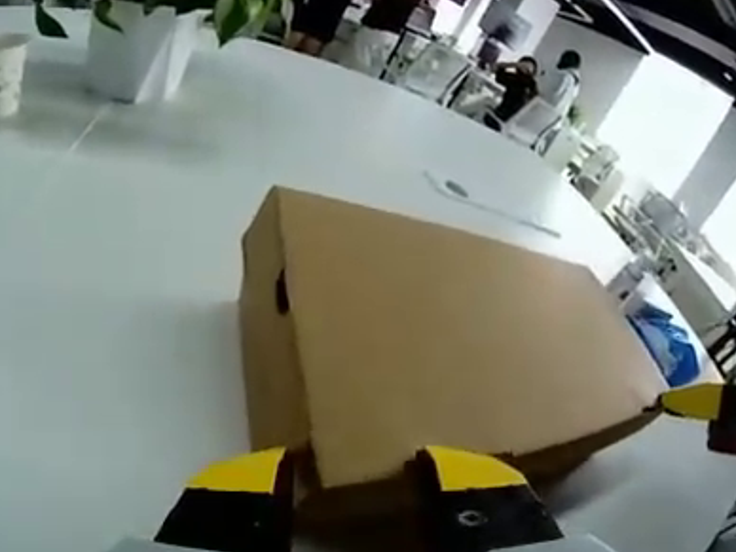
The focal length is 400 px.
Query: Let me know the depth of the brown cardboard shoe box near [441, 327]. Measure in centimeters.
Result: 17.2 centimeters from the camera.
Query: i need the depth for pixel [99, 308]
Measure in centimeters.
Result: 20.3 centimeters or so.
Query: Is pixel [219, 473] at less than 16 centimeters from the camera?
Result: yep
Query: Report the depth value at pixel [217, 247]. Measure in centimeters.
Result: It's roughly 28.7 centimeters from the lens.
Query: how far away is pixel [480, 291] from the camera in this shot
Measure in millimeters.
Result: Estimated at 204 millimeters.
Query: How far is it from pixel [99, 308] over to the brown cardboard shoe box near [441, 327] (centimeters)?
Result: About 19.7 centimeters.
